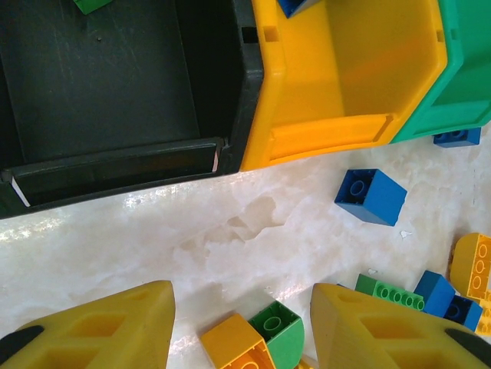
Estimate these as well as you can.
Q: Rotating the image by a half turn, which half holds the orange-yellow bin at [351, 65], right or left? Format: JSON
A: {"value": "left"}
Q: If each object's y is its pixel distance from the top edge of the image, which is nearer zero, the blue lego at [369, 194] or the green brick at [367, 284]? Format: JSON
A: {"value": "the blue lego"}
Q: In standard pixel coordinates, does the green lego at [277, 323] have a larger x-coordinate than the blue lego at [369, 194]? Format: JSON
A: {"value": "no"}
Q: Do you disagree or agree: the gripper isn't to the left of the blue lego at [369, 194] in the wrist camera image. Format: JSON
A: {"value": "disagree"}
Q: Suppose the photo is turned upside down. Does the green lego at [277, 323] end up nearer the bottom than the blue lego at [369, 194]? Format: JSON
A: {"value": "no"}
